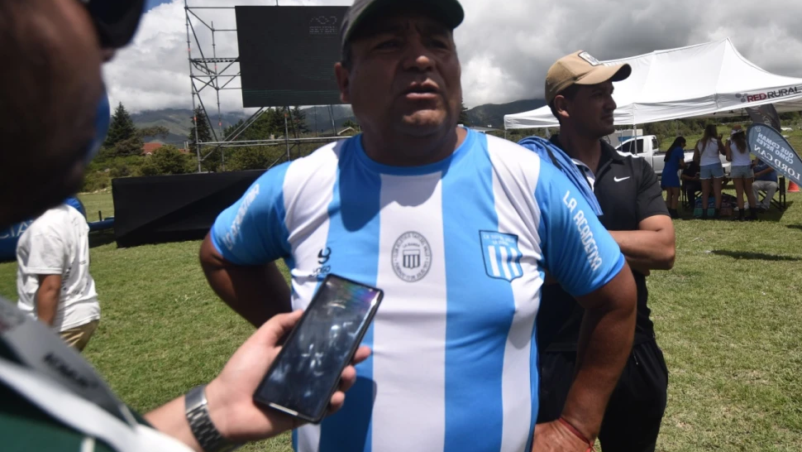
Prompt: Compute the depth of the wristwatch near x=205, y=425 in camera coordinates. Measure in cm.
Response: Roughly 65.8 cm from the viewpoint.

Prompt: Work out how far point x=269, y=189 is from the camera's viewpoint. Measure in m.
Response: The camera is 0.949 m from point x=269, y=189.

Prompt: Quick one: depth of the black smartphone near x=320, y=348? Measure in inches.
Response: It's roughly 29.1 in from the lens.

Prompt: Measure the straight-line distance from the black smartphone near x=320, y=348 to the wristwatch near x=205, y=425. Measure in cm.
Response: Around 14.8 cm, point to point.

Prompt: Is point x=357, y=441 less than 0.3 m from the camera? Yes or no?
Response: No.

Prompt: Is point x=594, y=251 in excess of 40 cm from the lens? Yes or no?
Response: Yes.

